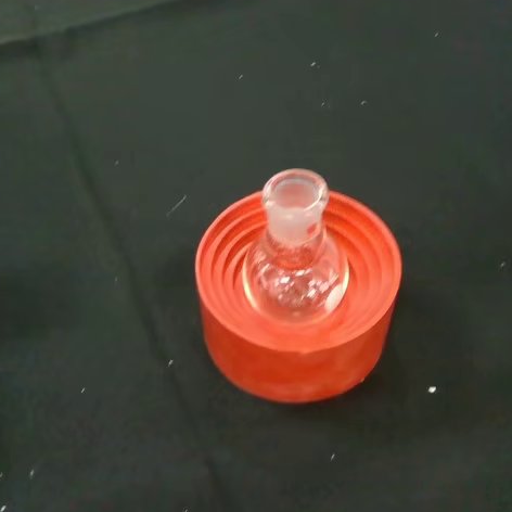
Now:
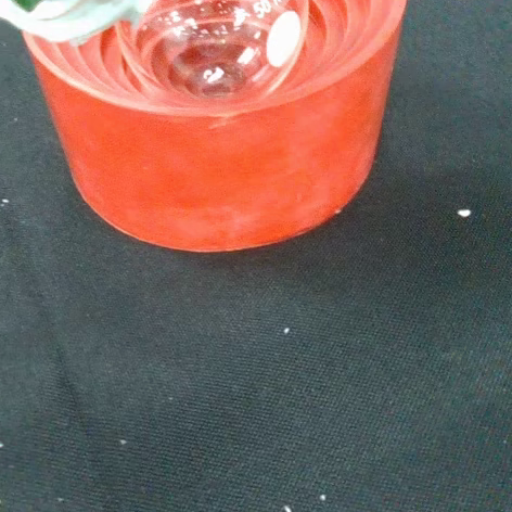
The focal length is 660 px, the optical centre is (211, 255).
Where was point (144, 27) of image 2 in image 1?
[258, 283]
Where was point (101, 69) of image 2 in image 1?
[234, 302]
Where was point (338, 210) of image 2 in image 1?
[362, 380]
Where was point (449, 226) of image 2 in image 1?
[423, 397]
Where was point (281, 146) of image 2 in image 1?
[332, 361]
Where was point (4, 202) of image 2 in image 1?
[170, 362]
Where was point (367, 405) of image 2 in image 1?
[375, 499]
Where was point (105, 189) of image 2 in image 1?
[233, 368]
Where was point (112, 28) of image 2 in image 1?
[238, 275]
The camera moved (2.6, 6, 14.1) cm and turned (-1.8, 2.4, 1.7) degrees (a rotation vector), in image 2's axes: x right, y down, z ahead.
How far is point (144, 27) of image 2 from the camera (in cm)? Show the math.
In image 1: (258, 283)
Lens distortion: small
Corrected for the turn = (258, 283) rotated by (1.8, -2.4, -1.7) degrees = (231, 261)
Disparity in y = 261 - 27 = 234 px
Pixels from centre = 261 - 255 = 6 px
Depth = (focal length × move down - pixels from centre × move ahead) / disparity = (660 × 6 - 6 × 14.1) / 234 = (3960 - 84.6) / 234 = 3875.4 / 234 = 16.6 cm
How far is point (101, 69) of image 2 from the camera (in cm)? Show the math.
In image 1: (234, 302)
Lens distortion: small
Corrected for the turn = (234, 302) rotated by (1.8, -2.4, -1.7) degrees = (207, 281)
Disparity in y = 281 - 69 = 212 px
Pixels from centre = 281 - 255 = 26 px
Depth = (focal length × move down - pixels from centre × move ahead) / disparity = (660 × 6 - 26 × 14.1) / 212 = (3960 - 366.6) / 212 = 3593.4 / 212 = 16.9 cm
